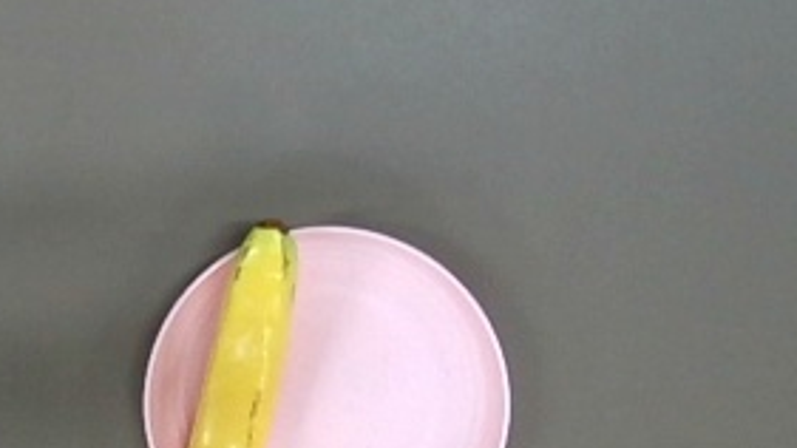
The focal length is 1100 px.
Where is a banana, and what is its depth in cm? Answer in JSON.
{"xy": [236, 406], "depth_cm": 56.8}
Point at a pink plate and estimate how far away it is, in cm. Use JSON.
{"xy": [395, 404], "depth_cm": 60.6}
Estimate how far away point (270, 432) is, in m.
0.611
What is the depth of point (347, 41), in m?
0.596
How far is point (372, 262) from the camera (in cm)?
59.5
